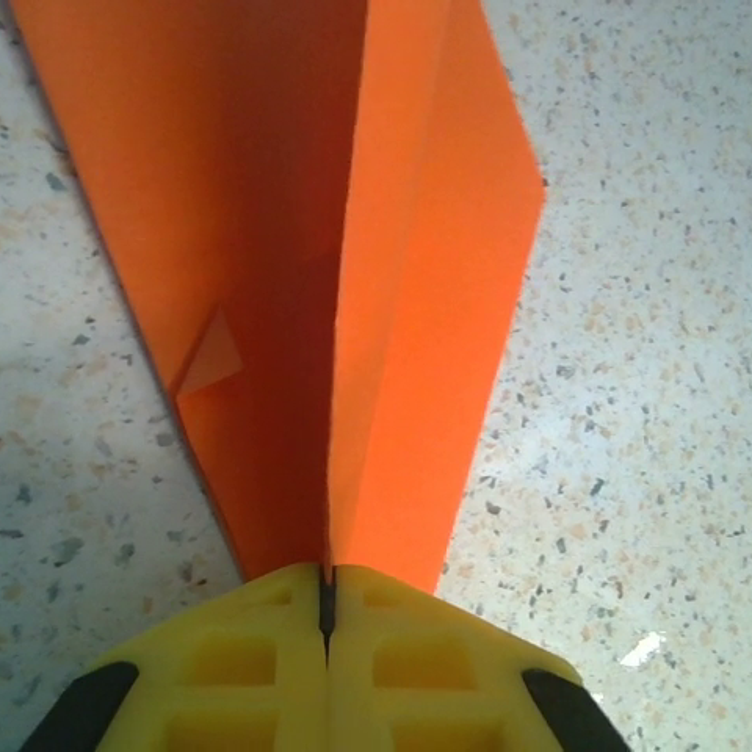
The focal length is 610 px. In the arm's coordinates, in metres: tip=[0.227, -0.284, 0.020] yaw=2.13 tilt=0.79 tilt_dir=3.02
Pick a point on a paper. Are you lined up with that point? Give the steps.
Paper: at (430, 284)
Going straight down, the gripper lands at: (296, 585)
Gap right in the picture: about 0.027 m
Gap up in the picture: about 0.054 m
Picture right, in the arm's axes = (cos(yaw), sin(yaw)) = (cos(2.13), sin(2.13)) = (-0.531, 0.848)
Picture up, in the arm's axes = (-sin(yaw), cos(yaw)) = (-0.848, -0.531)
Move = gap right * picture right + gap up * picture up = 0.027 * (-0.531, 0.848) + 0.054 * (-0.848, -0.531) = (-0.060, -0.006) m
Target = tip + move = (0.227, -0.284) + (-0.060, -0.006) = (0.167, -0.290) m
Distance to move = sqrt((-0.060)^2 + (-0.006)^2) = 0.060 m
Lined up (within 0.02 m)? 0.060 >= 0.02, so no
